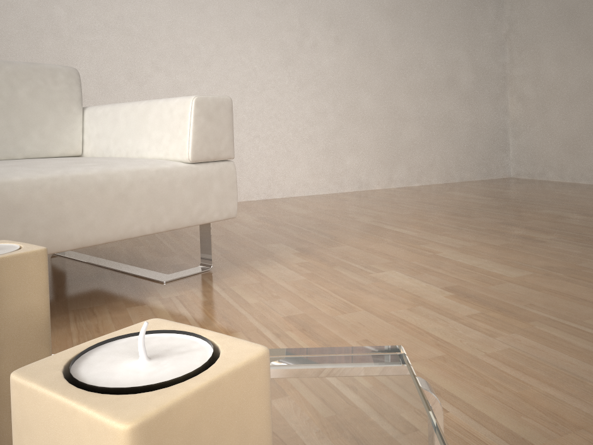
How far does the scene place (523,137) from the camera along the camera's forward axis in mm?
4415

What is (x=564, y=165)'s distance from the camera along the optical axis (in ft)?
13.5

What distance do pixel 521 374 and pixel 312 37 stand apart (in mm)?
3047

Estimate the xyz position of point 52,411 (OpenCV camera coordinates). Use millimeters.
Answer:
(-77, 59, 184)

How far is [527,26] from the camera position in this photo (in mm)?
4201

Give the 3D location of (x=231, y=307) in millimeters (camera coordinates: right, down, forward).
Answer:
(-174, 220, 1515)

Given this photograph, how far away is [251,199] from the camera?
12.0ft

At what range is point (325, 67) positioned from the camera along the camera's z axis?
3.76m

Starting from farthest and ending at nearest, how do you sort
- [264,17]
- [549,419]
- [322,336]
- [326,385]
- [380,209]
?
1. [264,17]
2. [380,209]
3. [322,336]
4. [549,419]
5. [326,385]

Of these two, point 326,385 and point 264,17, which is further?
point 264,17

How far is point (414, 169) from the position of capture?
4.18m

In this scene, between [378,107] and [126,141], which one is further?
[378,107]

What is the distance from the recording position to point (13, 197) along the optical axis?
4.07ft

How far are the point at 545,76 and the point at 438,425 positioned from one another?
4299 millimetres

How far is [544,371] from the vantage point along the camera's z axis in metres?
1.09

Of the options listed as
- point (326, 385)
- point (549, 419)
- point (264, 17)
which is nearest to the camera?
point (326, 385)

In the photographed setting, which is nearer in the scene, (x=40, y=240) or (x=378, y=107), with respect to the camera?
(x=40, y=240)

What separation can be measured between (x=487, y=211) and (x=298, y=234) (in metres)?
1.08

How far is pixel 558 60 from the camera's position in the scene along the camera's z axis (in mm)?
3998

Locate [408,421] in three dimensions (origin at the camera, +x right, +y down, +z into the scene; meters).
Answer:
(0.08, 0.14, 0.43)

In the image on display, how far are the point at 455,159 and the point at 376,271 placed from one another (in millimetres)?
2771

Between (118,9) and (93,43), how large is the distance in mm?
260

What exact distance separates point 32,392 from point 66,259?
2.10 m
